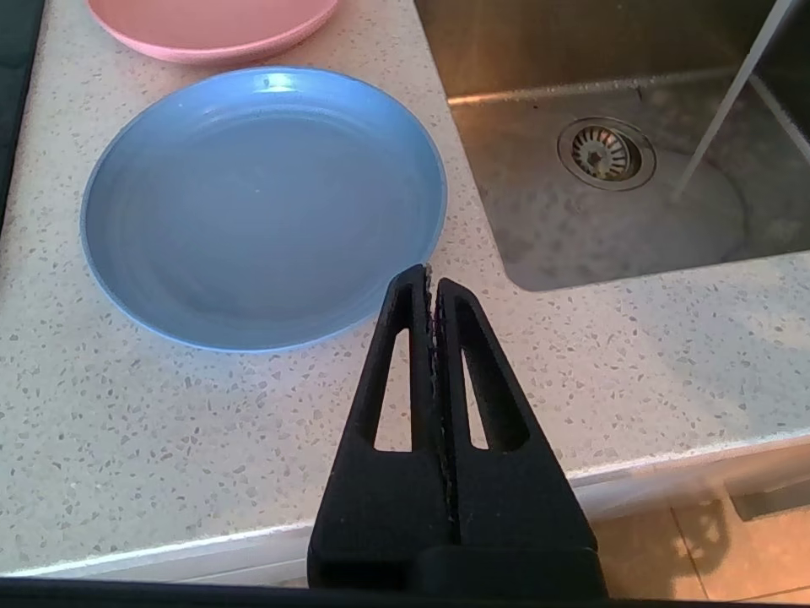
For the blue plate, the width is 19.1 centimeters.
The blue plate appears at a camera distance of 32.3 centimeters.
